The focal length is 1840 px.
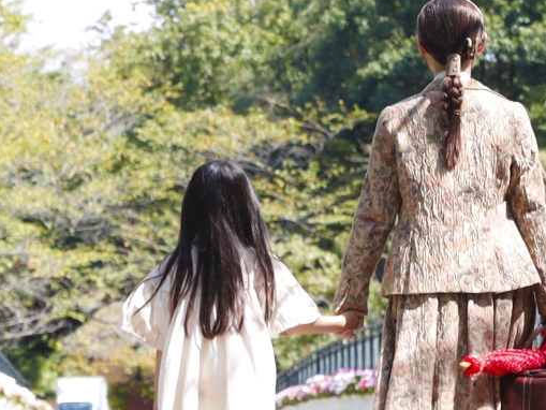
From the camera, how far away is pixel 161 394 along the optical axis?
18.8 ft

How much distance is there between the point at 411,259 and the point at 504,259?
0.27 m

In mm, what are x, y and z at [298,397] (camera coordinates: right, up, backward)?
(404, -3002, -28765)

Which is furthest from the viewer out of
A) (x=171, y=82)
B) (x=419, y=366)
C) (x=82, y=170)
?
(x=171, y=82)

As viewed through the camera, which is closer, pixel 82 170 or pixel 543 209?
pixel 543 209

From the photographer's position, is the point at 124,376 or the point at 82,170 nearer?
the point at 82,170

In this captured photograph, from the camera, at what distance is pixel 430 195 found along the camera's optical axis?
544 cm

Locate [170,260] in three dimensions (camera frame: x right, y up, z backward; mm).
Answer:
(-324, -174, -5811)

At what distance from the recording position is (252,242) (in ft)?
18.9

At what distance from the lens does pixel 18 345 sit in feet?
137

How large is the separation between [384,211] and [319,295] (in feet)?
101

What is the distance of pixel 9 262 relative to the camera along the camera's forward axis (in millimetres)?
32494

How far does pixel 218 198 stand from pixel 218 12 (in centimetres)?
3591

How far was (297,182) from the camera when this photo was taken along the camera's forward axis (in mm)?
37440

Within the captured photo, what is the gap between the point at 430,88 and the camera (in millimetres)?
5497

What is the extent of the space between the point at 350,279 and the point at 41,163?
27992 mm

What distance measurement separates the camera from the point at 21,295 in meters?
34.1

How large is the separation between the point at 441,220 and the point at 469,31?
59 centimetres

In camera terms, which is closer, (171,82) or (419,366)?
(419,366)

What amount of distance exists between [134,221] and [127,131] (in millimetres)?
1945

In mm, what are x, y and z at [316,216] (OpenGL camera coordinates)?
(891, -226, -37166)

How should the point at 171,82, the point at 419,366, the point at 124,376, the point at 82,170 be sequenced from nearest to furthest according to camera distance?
the point at 419,366 < the point at 82,170 < the point at 171,82 < the point at 124,376

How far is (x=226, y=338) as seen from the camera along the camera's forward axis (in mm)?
5727
